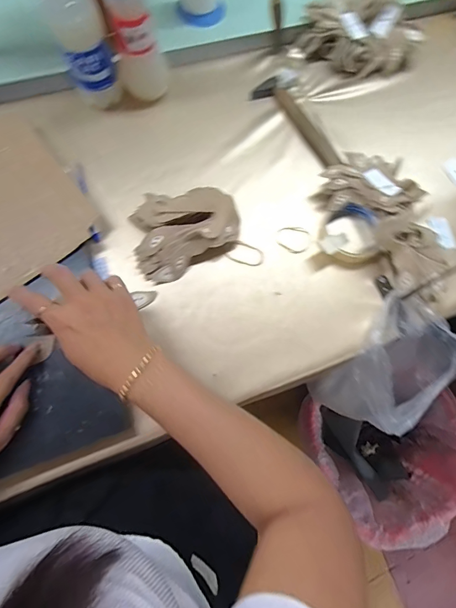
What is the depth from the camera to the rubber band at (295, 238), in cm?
51.6
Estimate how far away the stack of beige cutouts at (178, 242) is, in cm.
48.6
